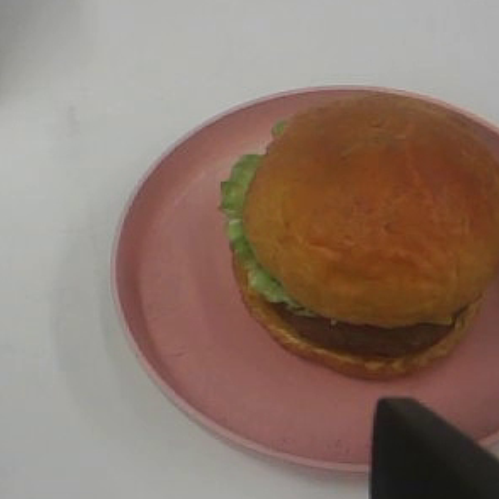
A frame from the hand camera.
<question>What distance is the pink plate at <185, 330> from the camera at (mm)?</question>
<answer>405 millimetres</answer>
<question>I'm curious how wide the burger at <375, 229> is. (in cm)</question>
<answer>11.7 centimetres</answer>
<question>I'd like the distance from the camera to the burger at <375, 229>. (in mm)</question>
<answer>310 millimetres</answer>
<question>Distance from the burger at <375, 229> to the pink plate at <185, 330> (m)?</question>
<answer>0.123 metres</answer>
